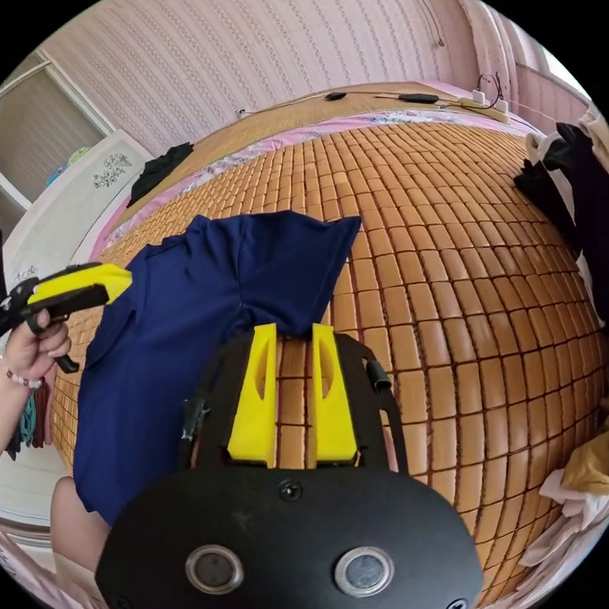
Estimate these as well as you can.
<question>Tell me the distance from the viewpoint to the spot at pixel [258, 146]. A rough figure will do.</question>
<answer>620 mm</answer>
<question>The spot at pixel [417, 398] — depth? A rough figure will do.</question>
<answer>154 mm</answer>
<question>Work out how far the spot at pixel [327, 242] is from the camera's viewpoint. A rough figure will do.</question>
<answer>261 mm</answer>
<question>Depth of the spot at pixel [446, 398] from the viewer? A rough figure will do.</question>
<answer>146 mm</answer>
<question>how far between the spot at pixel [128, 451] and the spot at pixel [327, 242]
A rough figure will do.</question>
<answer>419 mm</answer>
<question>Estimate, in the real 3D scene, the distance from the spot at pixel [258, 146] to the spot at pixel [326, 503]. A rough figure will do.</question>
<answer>861 mm</answer>
